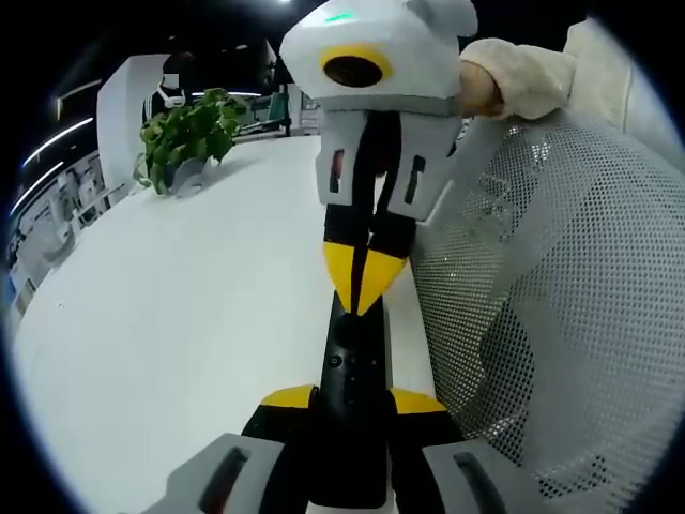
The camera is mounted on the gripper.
The leafy potted plant seen at (191, 134) is how far from the camera?
Answer: 15.3 inches
Is the black remote seen at (351, 402) nearer to the camera than the white table seen at (182, 321), or the other way round?
Answer: The black remote
Judging by depth only, is pixel (284, 255) nearer to the viewer than pixel (206, 218)? Yes or no?
Answer: Yes
whether pixel (430, 287) is farther from the viewer than pixel (184, 387)
Yes or no?
Answer: Yes
How far does the leafy potted plant seen at (191, 134) sit from the black remote seen at (351, 402)?
Answer: 26.8 inches
Depth-wise, pixel (305, 150) or pixel (247, 293): which comes first?
Answer: Pixel (247, 293)
Quick check: how far is pixel (184, 387) from the white table seen at (182, 321)?
Answer: 2.5 inches
